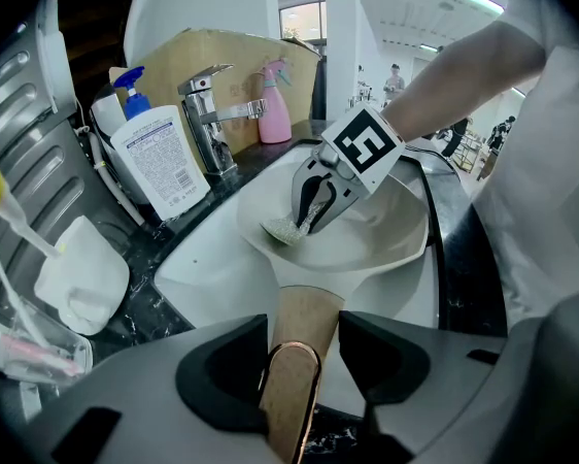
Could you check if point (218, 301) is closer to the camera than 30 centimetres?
Yes.
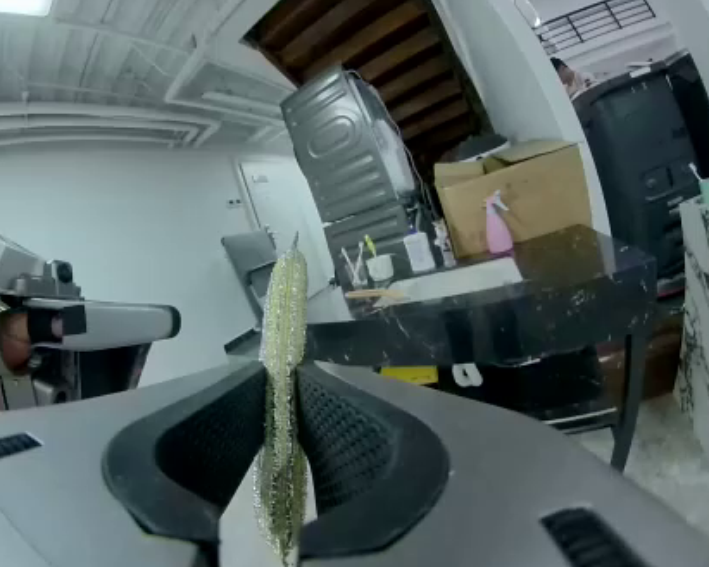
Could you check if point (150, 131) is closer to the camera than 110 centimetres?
No.
